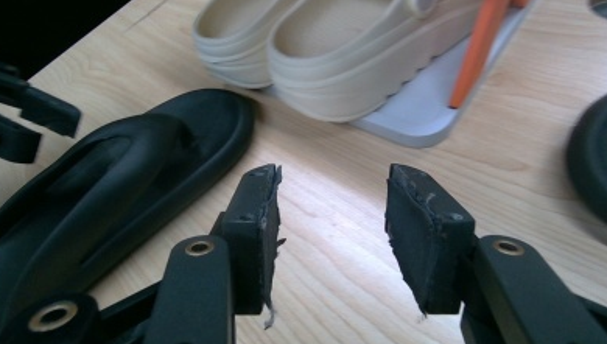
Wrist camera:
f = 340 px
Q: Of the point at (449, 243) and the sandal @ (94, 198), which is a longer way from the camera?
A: The sandal @ (94, 198).
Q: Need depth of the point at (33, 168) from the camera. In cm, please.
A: ~33.9 cm.
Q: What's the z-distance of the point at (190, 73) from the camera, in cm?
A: ~34.9 cm.
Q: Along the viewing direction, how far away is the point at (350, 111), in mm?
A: ~226 mm.
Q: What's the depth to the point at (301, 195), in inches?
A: ~9.1 in.
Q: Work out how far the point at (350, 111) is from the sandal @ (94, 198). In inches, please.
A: ~6.7 in.
